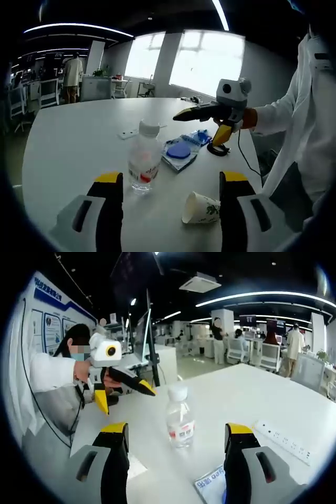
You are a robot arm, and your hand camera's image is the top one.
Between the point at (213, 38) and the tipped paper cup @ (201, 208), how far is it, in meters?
Just about 3.147 meters.
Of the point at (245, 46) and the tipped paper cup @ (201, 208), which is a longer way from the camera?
Looks like the point at (245, 46).
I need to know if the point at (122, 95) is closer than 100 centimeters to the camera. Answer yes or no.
no
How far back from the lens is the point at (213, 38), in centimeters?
Maybe 200.5 centimeters.
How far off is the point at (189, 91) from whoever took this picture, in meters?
2.668 meters or so.
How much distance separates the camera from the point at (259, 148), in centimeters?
Roughly 190.8 centimeters from the viewpoint.
